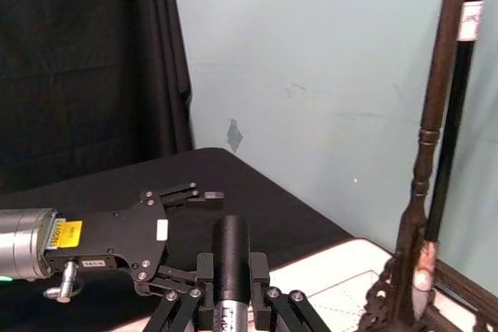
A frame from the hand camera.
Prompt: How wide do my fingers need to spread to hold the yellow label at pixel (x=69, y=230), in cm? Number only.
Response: 2.2

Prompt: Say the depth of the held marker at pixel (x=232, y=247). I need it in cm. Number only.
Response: 15.2

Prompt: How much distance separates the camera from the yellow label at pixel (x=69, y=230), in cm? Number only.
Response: 28.2

